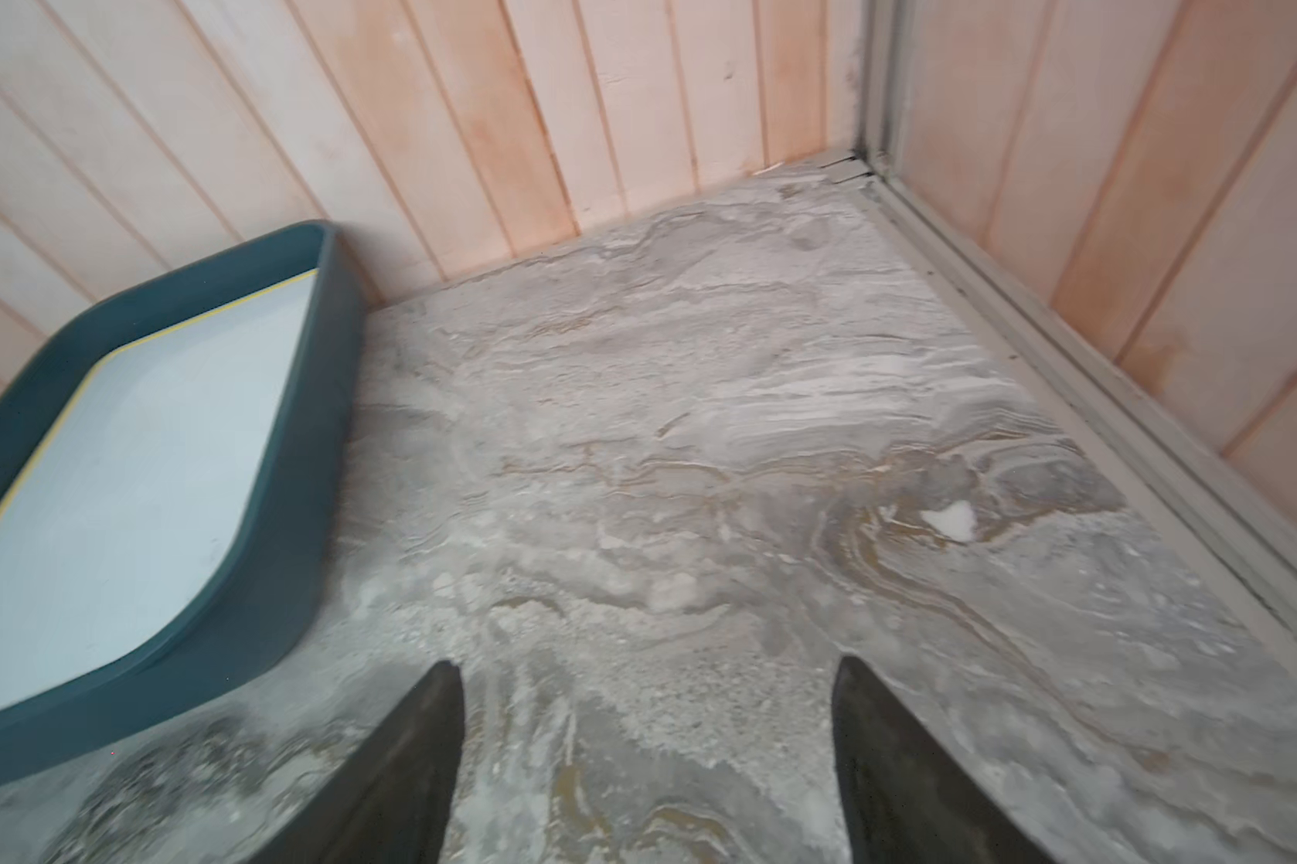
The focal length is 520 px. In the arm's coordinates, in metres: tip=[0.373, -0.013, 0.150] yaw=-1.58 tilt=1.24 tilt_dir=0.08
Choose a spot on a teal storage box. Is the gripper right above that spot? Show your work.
Teal storage box: at (284, 499)
Where the gripper would land: (748, 811)
Error right in the picture ≈ -0.217 m
Error up in the picture ≈ 0.118 m
Picture right, in the arm's axes = (cos(yaw), sin(yaw)) = (cos(-1.58), sin(-1.58)) = (-0.009, -1.000)
Picture up, in the arm's axes = (-sin(yaw), cos(yaw)) = (1.000, -0.009)
Move = error right * picture right + error up * picture up = -0.217 * (-0.009, -1.000) + 0.118 * (1.000, -0.009) = (0.120, 0.216) m
New position = tip + move = (0.373, -0.013) + (0.120, 0.216) = (0.493, 0.203) m
Length of the move = sqrt(0.120^2 + 0.216^2) = 0.247 m
Lined up (within 0.02 m)? 0.247 >= 0.02, so no
